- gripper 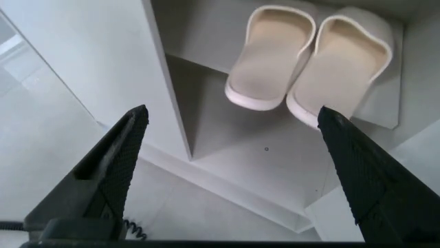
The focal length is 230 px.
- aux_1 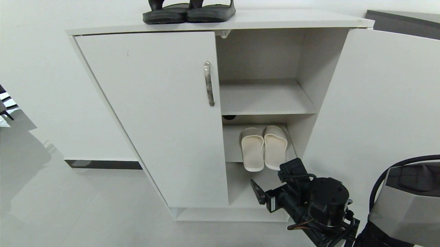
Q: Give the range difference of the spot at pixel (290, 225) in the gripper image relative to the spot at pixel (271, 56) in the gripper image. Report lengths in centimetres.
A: Measured from the camera, the spot at pixel (290, 225) in the gripper image sits behind the spot at pixel (271, 56) in the gripper image by 18.1 centimeters.
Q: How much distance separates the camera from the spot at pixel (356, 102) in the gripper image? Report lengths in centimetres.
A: Judging by eye, the spot at pixel (356, 102) in the gripper image is 24.8 centimeters from the camera.
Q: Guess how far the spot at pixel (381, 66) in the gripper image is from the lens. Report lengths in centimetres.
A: The depth of the spot at pixel (381, 66) in the gripper image is 25.9 centimeters.
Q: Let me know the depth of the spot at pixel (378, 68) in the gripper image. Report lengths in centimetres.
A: The estimated depth of the spot at pixel (378, 68) in the gripper image from the camera is 26.1 centimeters.
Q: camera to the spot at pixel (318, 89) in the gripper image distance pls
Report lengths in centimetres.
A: The spot at pixel (318, 89) in the gripper image sits 25.2 centimeters from the camera.
